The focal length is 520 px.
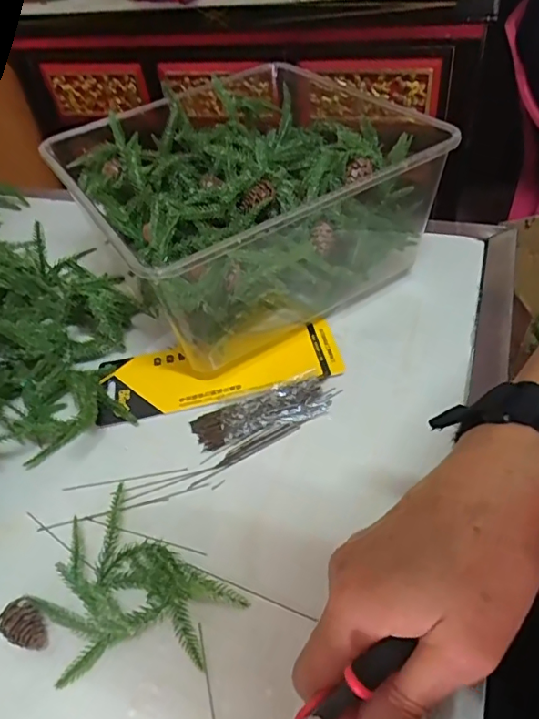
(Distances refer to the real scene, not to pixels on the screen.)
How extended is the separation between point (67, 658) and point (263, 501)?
0.160 metres

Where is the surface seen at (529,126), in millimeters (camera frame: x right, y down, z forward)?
(598, -538, 1202)

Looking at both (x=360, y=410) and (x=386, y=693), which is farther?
(x=360, y=410)

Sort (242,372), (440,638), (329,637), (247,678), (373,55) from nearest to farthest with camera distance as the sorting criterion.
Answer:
(440,638)
(329,637)
(247,678)
(242,372)
(373,55)

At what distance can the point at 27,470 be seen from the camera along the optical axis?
0.427m

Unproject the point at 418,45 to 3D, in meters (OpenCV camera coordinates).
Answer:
(0.236, -0.496, 0.826)

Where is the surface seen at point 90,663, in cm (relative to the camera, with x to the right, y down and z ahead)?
(-11.1, 18.9, 32.4)

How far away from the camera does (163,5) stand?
0.868 meters

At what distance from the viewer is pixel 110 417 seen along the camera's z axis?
45.8 centimetres

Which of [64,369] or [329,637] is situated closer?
[329,637]

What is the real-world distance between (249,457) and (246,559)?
8.2 centimetres

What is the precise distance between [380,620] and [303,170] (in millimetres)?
457

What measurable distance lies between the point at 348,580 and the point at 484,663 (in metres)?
0.055

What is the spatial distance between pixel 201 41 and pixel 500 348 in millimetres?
785

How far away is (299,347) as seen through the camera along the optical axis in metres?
0.500

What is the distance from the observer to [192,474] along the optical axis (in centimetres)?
41.1

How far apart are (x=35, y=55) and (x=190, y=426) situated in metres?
0.970

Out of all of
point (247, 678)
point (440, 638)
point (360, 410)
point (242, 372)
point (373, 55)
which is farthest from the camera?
point (373, 55)

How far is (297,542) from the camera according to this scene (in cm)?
36.7

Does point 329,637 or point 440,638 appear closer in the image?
point 440,638

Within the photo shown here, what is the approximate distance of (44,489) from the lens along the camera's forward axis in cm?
41.4

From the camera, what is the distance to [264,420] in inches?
16.91

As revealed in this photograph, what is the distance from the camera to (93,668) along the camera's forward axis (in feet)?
1.059
